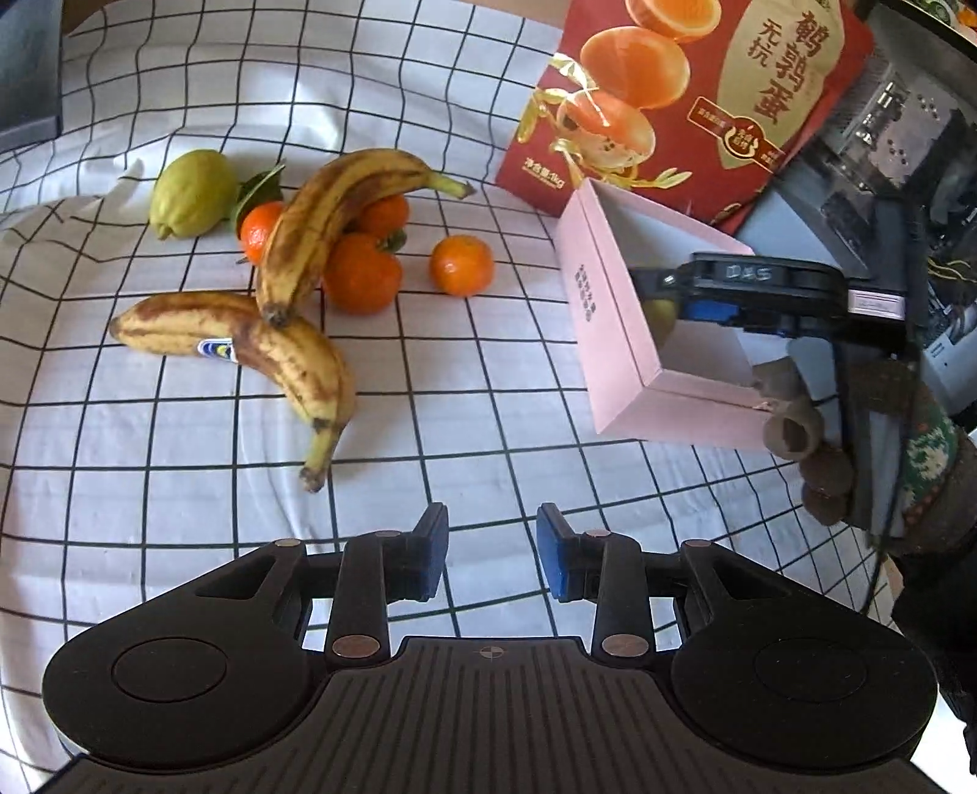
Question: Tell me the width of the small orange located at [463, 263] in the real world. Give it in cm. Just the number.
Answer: 4.1

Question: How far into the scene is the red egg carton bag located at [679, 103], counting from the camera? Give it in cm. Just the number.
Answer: 29.1

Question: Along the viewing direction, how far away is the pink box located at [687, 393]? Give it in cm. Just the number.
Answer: 24.4

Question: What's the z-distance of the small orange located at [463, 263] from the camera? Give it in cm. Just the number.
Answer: 27.9

